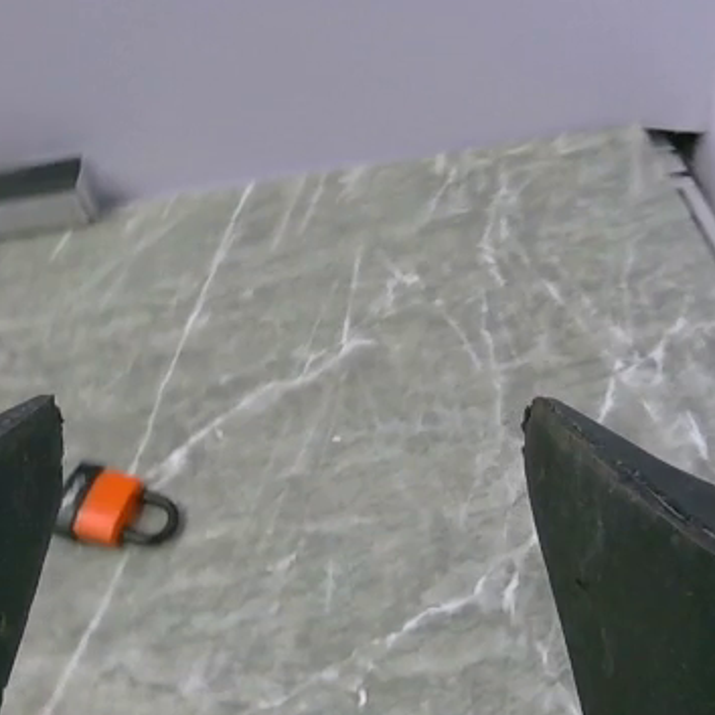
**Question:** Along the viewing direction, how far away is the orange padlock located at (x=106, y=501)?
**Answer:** ~18.3 inches

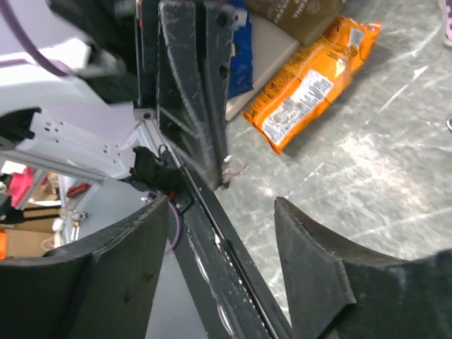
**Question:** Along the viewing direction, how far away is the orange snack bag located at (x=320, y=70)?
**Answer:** ~19.4 inches

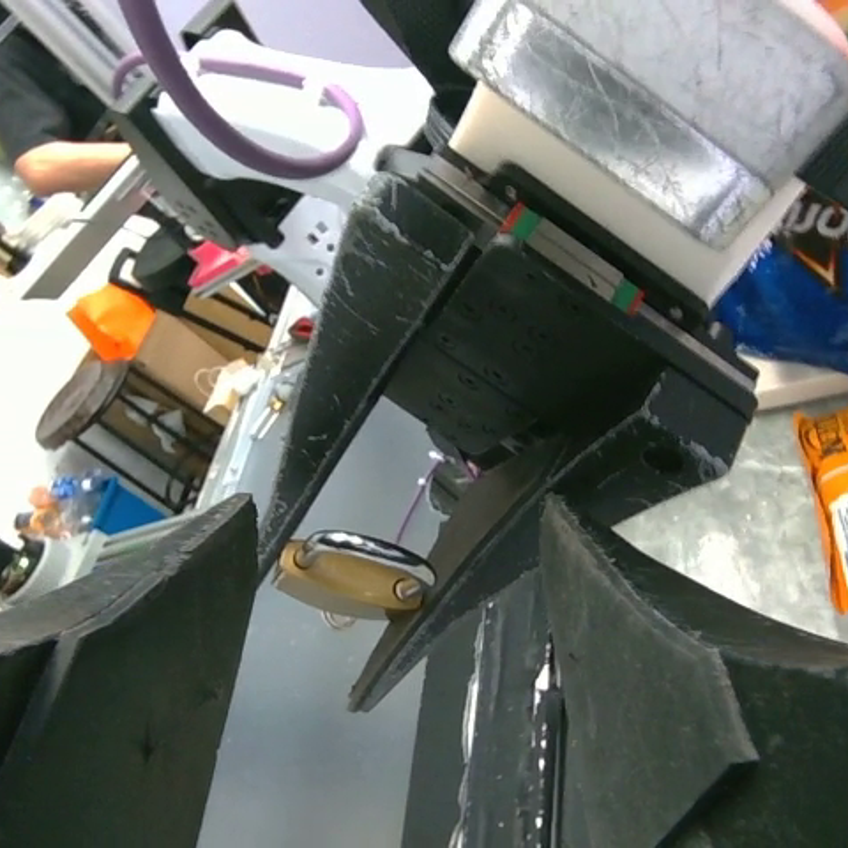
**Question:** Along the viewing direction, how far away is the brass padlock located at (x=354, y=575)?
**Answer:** ~6.8 inches

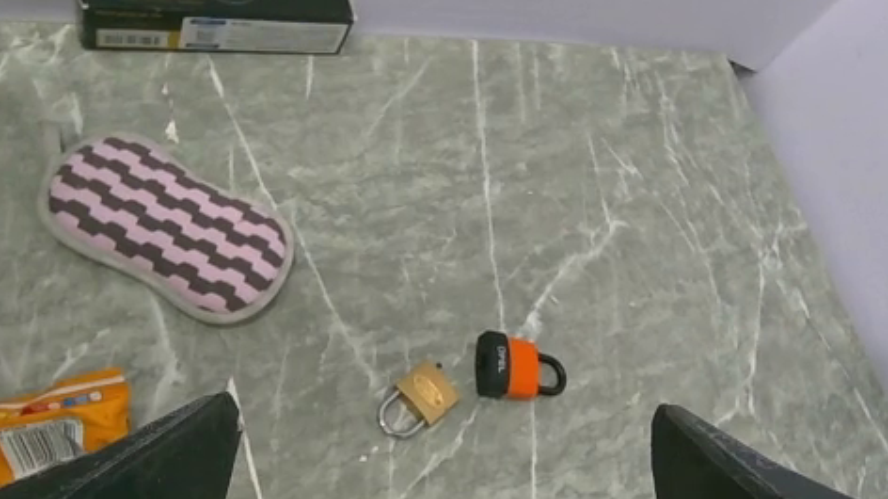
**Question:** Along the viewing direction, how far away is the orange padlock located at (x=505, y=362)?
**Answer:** ~20.6 inches

